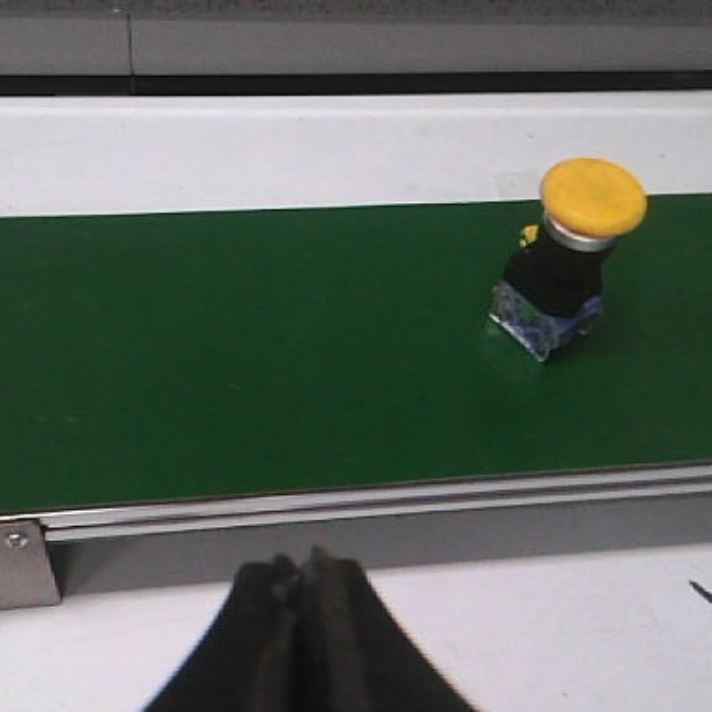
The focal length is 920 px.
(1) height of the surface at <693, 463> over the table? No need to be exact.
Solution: 7 centimetres.
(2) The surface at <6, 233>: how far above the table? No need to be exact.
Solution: 7 centimetres.
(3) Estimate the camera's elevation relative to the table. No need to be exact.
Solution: 36 centimetres.
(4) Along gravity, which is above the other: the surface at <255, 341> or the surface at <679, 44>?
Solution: The surface at <255, 341>.
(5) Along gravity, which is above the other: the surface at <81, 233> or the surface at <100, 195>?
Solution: The surface at <81, 233>.
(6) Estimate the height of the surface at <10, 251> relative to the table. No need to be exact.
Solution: 7 centimetres.
